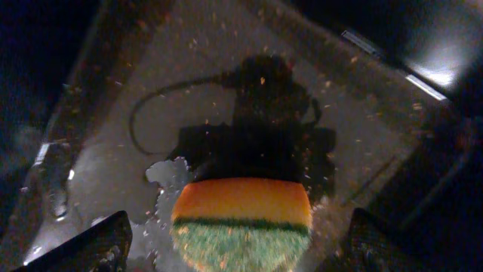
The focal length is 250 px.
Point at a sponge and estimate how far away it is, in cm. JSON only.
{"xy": [242, 217], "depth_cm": 9.4}
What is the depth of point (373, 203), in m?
0.114
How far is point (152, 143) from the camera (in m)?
0.116
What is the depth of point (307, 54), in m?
0.102
